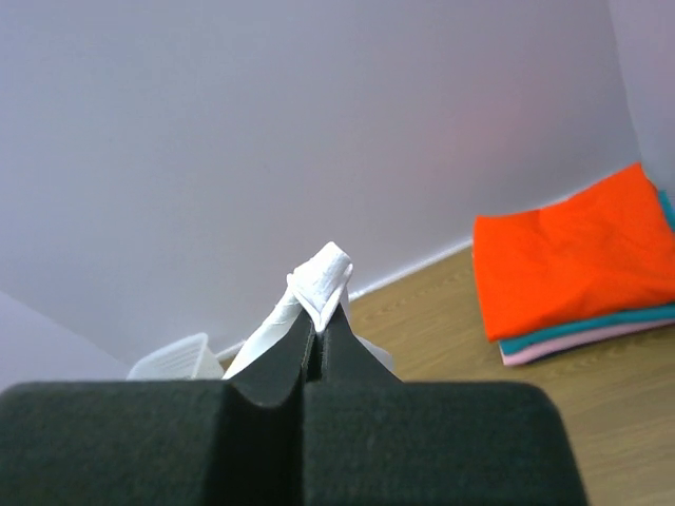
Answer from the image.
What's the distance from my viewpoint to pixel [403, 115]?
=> 63.8 centimeters
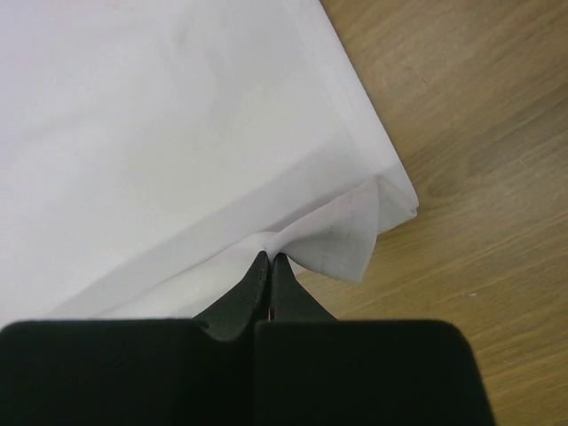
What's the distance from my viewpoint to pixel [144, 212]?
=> 24.9 centimeters
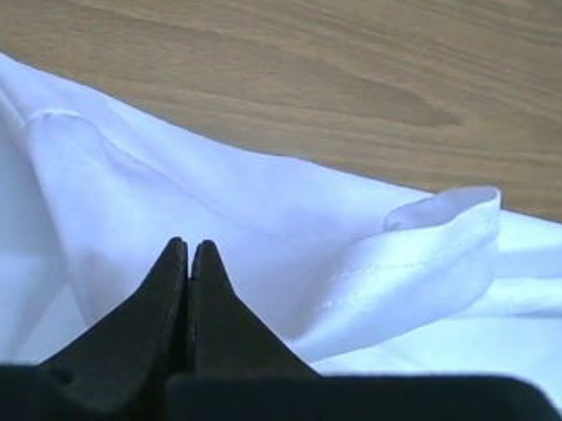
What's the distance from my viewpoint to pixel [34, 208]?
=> 22.3 centimeters
